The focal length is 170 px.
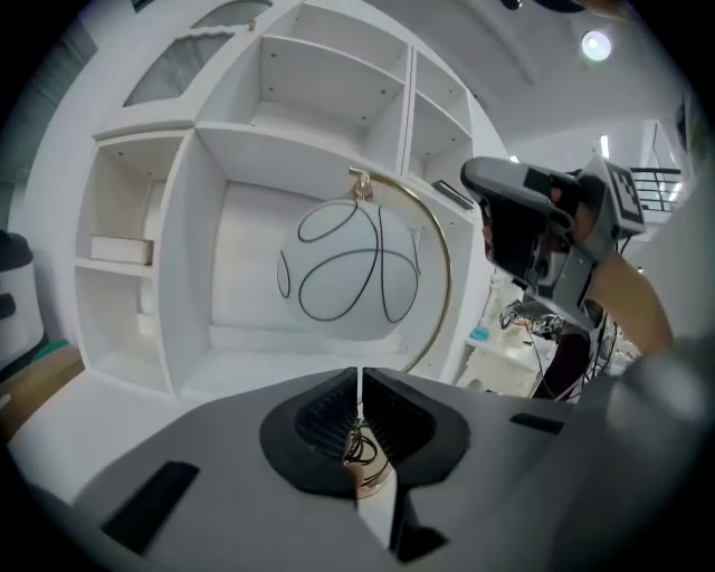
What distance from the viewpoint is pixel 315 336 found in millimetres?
535

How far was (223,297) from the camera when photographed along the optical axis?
421mm

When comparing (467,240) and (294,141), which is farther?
(467,240)

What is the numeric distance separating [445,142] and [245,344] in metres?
0.965

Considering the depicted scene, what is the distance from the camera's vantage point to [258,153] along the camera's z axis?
25.4cm

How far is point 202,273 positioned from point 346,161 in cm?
43.5

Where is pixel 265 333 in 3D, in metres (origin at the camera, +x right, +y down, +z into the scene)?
(-0.288, 0.146, 0.471)

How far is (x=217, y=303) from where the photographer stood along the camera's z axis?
414mm

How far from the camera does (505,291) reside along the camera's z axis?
41.43 inches

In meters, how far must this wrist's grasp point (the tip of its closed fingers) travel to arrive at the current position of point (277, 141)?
0.358

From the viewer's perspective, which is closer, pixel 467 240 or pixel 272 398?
pixel 272 398

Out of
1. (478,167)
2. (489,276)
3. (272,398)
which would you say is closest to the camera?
(272,398)

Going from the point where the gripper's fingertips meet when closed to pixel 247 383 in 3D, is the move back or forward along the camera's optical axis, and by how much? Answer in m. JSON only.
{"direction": "forward", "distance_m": 0.214}

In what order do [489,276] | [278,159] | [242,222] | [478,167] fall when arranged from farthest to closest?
[489,276]
[242,222]
[278,159]
[478,167]

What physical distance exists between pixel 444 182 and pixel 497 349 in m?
0.990

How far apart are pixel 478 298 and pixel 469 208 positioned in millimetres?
763

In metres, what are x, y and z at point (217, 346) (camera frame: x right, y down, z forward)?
(-0.431, 0.185, 0.409)

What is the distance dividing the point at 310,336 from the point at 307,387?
1.581ft

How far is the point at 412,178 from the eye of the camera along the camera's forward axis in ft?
1.069

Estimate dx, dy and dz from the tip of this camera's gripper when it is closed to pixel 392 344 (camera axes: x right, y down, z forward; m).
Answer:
(0.129, 0.184, 0.546)

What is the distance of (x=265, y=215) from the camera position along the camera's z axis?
0.435 m

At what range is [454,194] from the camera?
14.23 inches

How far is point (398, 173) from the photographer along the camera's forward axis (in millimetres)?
311

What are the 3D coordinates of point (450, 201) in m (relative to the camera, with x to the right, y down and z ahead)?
(0.237, -0.219, 0.378)

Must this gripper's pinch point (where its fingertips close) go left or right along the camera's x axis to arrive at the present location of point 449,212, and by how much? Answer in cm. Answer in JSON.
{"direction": "right", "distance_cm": 24.0}

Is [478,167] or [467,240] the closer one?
[478,167]

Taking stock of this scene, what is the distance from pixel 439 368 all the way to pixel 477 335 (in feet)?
2.193
